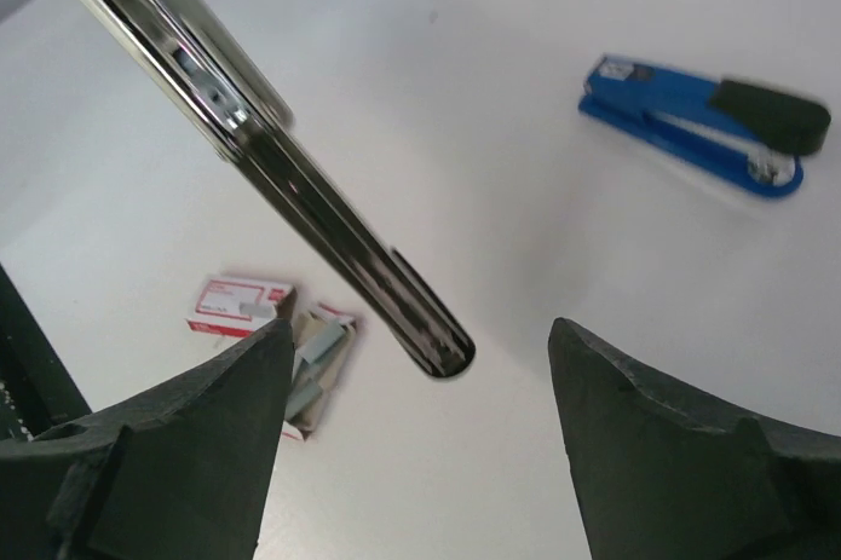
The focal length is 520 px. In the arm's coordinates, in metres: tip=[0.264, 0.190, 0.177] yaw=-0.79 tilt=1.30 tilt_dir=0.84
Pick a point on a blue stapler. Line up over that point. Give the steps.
Blue stapler: pixel (742, 130)
Spot straight below the gripper: (484, 412)
Error right in the picture ≈ 0.165 m
Error up in the picture ≈ 0.153 m
Picture right, in the arm's axes = (cos(yaw), sin(yaw)) = (cos(-0.79), sin(-0.79)) = (0.704, -0.710)
Picture up, in the arm's axes = (-sin(yaw), cos(yaw)) = (0.710, 0.704)
Move = error right · picture right + error up · picture up = 0.165 · (0.704, -0.710) + 0.153 · (0.710, 0.704) = (0.225, -0.009) m
Target = tip + move = (0.264, 0.190) + (0.225, -0.009) = (0.489, 0.181) m
Distance to move = √(0.225² + (-0.009)²) = 0.225 m
Lined up before the move (within 0.02 m)? 0.225 ≥ 0.02, so no
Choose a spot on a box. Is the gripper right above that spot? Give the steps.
Box: pixel (240, 302)
Spot straight below the gripper: (484, 412)
Error right in the picture ≈ -0.159 m
Error up in the picture ≈ 0.074 m
Picture right, in the arm's axes = (cos(yaw), sin(yaw)) = (cos(-0.79), sin(-0.79)) = (0.704, -0.710)
Picture up, in the arm's axes = (-sin(yaw), cos(yaw)) = (0.710, 0.704)
Move = error right · picture right + error up · picture up = -0.159 · (0.704, -0.710) + 0.074 · (0.710, 0.704) = (-0.059, 0.165) m
Target = tip + move = (0.264, 0.190) + (-0.059, 0.165) = (0.205, 0.355) m
Distance to move = √((-0.059)² + 0.165²) = 0.175 m
Lined up (within 0.02 m)? 0.175 ≥ 0.02, so no
